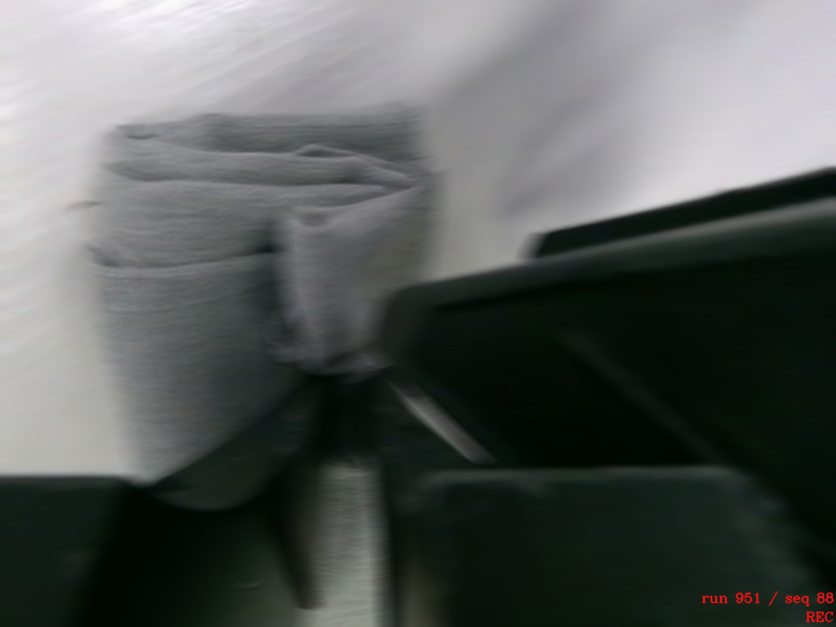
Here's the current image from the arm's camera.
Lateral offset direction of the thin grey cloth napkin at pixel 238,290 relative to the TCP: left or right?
Looks like left.
